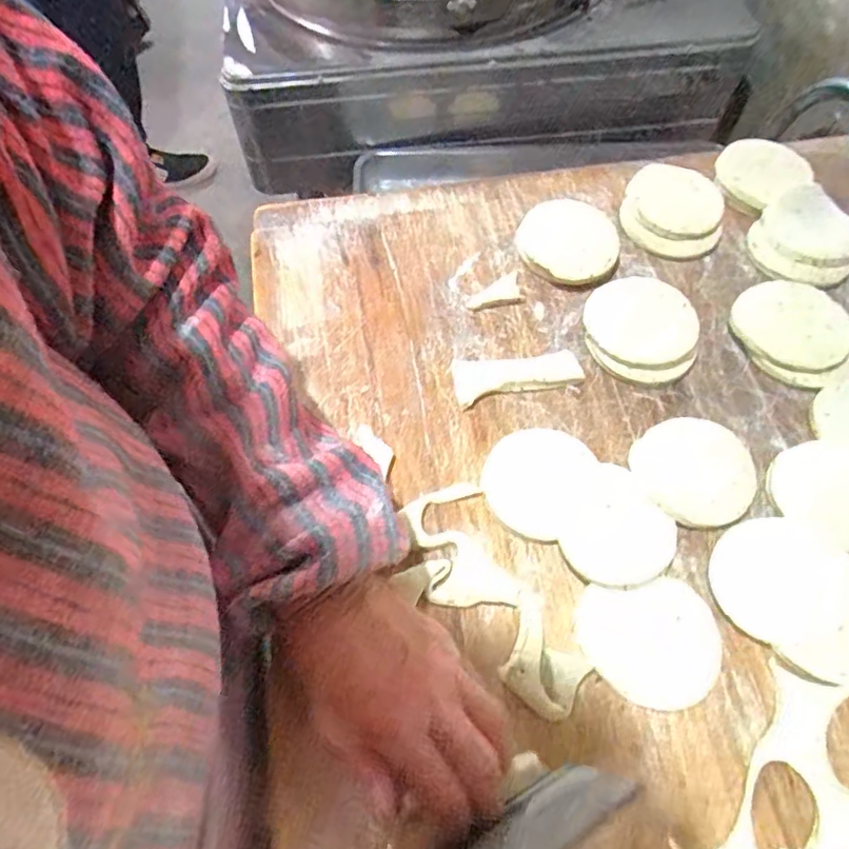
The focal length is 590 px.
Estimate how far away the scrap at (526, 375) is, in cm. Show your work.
Opposite edges: (452, 386), (576, 358)
Actual size ≈ 9.0 cm
Apparent size = √((576 − 452)² + (386 − 358)²) = 127 px
Depth = focal length × actual size / apparent size = 590 × 9.0 / 127 = 41.8 cm
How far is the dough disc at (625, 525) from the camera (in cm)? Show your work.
Opposite edges: (575, 504), (665, 571)
Actual size ≈ 7.0 cm
Apparent size = √((665 − 575)² + (571 − 504)²) = 112 px
Depth = focal length × actual size / apparent size = 590 × 7.0 / 112 = 36.9 cm
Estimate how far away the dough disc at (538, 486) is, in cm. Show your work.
Opposite edges: (562, 431), (511, 530)
Actual size ≈ 7.3 cm
Apparent size = √((562 − 511)² + (530 − 431)²) = 111 px
Depth = focal length × actual size / apparent size = 590 × 7.3 / 111 = 38.8 cm
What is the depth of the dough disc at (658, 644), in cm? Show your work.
Opposite edges: (575, 640), (722, 640)
Actual size ≈ 8.5 cm
Apparent size = 722 − 575 = 147 px
Depth = focal length × actual size / apparent size = 590 × 8.5 / 147 = 34.1 cm
